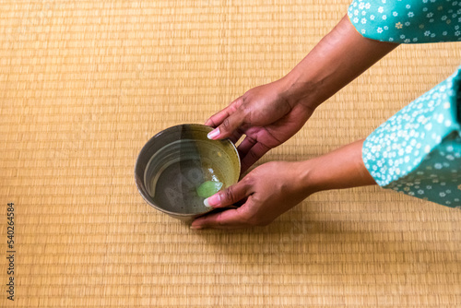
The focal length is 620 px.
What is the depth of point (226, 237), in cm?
75.6
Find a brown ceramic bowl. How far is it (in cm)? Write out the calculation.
Position in the image: (183, 169)
Edges: (139, 192), (233, 145)
Span in pixels = √((233 − 139)² + (192 − 145)²) = 105 px
Actual span ≈ 12.8 cm
Distance = focal length × actual span / span in pixels = 620 × 12.8 / 105 = 75.6 cm
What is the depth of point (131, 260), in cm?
74.5
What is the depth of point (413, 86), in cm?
82.5
